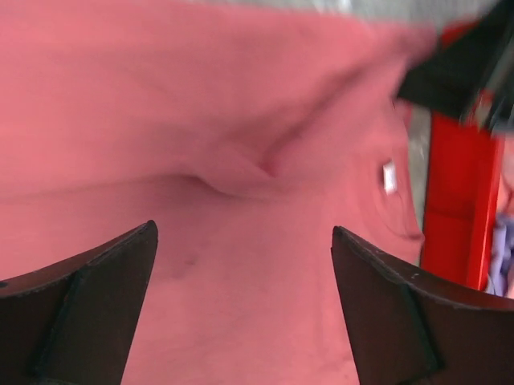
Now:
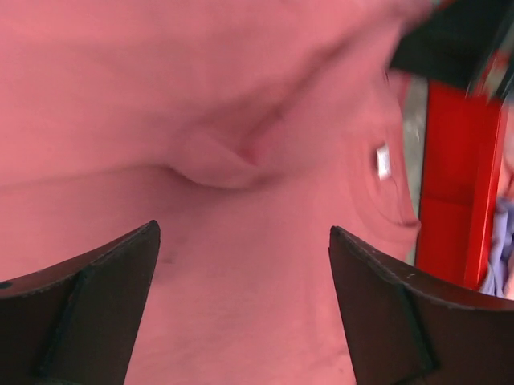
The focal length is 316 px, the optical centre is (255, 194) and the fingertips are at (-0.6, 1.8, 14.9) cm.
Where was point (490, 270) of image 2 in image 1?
[490, 283]
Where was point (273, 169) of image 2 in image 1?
[290, 181]
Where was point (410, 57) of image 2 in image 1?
[414, 89]
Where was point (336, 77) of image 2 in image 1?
[349, 102]
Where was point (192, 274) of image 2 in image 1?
[212, 276]
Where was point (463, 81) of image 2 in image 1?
[457, 112]
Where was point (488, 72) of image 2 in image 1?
[476, 107]
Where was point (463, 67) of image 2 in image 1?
[458, 100]
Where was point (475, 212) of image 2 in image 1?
[475, 227]
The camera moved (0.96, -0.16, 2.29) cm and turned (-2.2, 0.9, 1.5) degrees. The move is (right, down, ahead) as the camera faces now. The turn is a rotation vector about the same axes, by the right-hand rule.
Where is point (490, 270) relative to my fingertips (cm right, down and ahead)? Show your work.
In image 1: (490, 283)
Lens distortion: small
With the camera's turn undone = (490, 283) rotated by (2.2, -0.9, -1.5) degrees = (482, 263)
Parallax in x = 482 - 490 = -8 px, too small to triangulate
Depth by eye ≈ 28.9 cm
Right of the camera ≈ 21.8 cm
Down from the camera ≈ 7.1 cm
Offset = (right, down, depth) - fingertips = (21.8, 7.1, 28.9) - (-0.6, 1.8, 14.9) = (22.4, 5.3, 14.0) cm
Between the fingers? no
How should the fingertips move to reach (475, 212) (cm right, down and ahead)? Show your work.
In image 1: (475, 227)
Lens distortion: small
With the camera's turn undone = (475, 227) rotated by (2.2, -0.9, -1.5) degrees = (468, 209)
Parallax in x = 468 - 475 = -7 px, too small to triangulate
Depth by eye ≈ 28.5 cm
Right of the camera ≈ 20.1 cm
Down from the camera ≈ 1.7 cm
Offset = (right, down, depth) - fingertips = (20.1, 1.7, 28.5) - (-0.6, 1.8, 14.9) = (20.7, -0.1, 13.6) cm
Between the fingers? no
